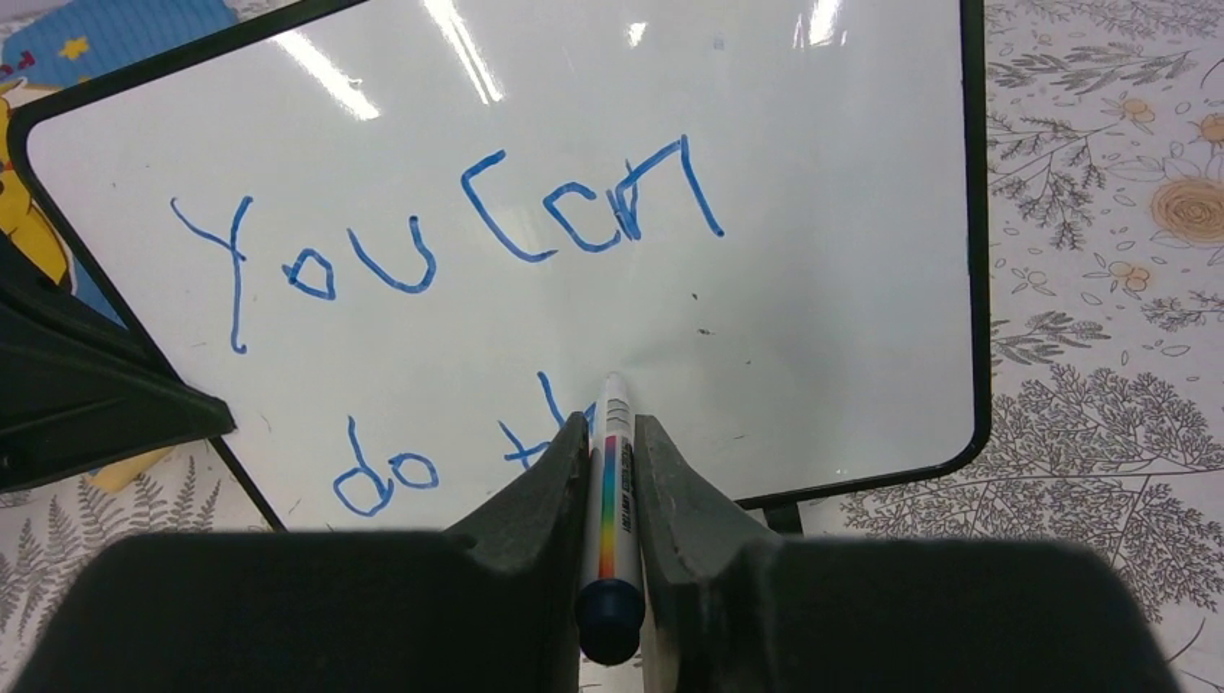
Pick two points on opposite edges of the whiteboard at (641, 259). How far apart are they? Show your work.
Actual size ≈ 31.0 cm
Edge pixels: (93, 268), (981, 254)
Apparent size = sqrt((981 - 93)^2 + (268 - 254)^2) = 888 px
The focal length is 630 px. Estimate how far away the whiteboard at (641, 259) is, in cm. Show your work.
Depth = focal length * actual size / apparent size = 630 * 31.0 / 888 = 22.0 cm
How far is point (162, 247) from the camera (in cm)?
21.7
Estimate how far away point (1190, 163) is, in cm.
31.4
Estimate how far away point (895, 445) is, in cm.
24.0
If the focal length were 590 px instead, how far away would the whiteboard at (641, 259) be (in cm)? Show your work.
Depth = focal length * actual size / apparent size = 590 * 31.0 / 888 = 20.6 cm
